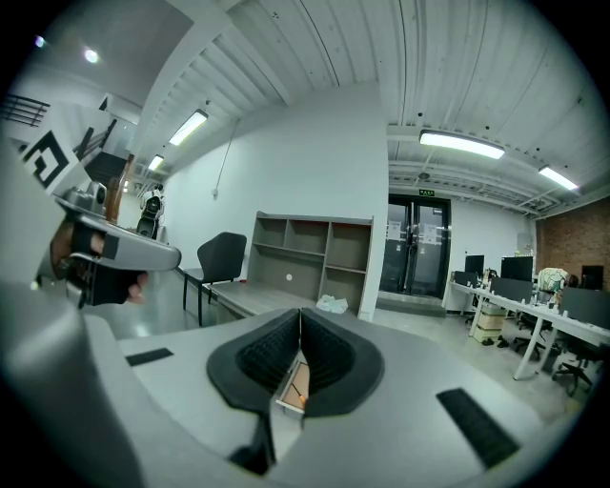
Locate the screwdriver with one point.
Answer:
[297, 395]

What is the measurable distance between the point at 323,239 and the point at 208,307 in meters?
1.395

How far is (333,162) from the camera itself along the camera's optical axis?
104.0 centimetres

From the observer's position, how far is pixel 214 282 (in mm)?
1099

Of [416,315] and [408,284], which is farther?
[408,284]

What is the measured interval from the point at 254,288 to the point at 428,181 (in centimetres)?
372.2

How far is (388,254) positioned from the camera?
121.73 inches

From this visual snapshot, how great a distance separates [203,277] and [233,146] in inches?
70.03

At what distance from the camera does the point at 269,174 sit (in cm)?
130.6

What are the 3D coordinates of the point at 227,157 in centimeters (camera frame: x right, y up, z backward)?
(-106.4, 114.1, -169.4)

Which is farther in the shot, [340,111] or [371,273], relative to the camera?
[340,111]

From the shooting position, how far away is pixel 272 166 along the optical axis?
4.284 ft

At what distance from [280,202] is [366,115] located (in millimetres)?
1089

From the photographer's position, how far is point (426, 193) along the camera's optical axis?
7.321 ft

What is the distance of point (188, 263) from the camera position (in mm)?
1880

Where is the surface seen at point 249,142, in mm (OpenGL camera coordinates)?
(-686, 1221, -1532)

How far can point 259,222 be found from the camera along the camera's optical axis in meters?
1.163

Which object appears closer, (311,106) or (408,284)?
(311,106)
